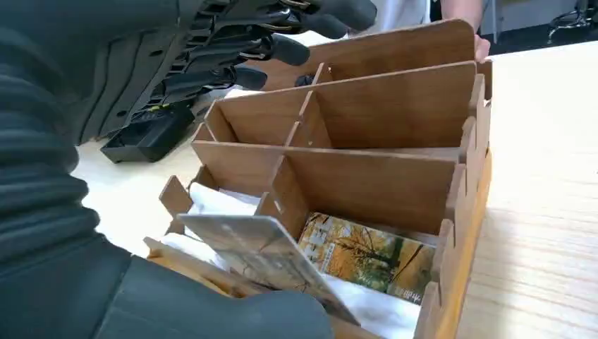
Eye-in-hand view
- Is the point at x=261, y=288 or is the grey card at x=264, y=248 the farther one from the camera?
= point at x=261, y=288
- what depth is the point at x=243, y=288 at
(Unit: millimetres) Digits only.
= 157
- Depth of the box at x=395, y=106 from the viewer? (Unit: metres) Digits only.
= 0.185
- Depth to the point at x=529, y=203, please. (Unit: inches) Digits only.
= 8.9
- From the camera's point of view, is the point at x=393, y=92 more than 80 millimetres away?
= Yep
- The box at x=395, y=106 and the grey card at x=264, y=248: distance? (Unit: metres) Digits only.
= 0.122
